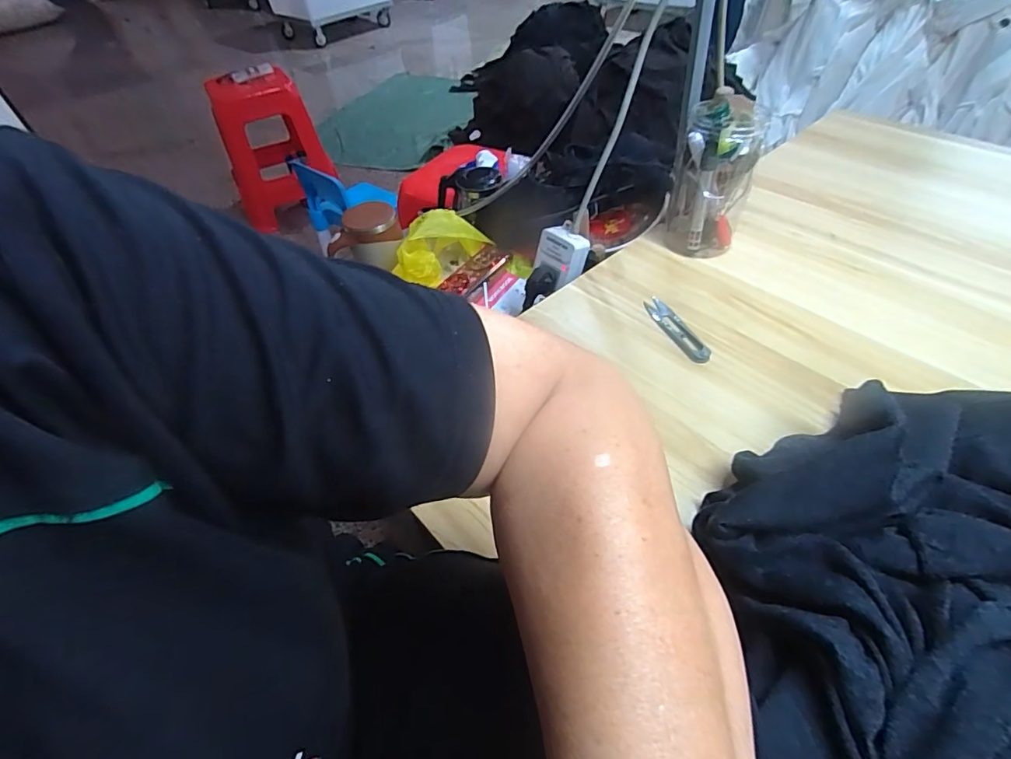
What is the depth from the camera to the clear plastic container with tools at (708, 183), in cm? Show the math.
Opposite edges: (731, 89), (691, 257)
Physical size parallel to the image plane: about 20.3 cm
Apparent size = sqrt((731 - 691)^2 + (257 - 89)^2) = 173 px
Focal length: about 490 px
Depth = focal length * physical size / apparent size = 490 * 20.3 / 173 = 57.5 cm
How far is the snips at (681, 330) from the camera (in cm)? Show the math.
Opposite edges: (648, 301), (707, 362)
Physical size parallel to the image plane: about 9.1 cm
Apparent size = sqrt((707 - 648)^2 + (362 - 301)^2) = 85 px
Depth = focal length * physical size / apparent size = 490 * 9.1 / 85 = 52.5 cm
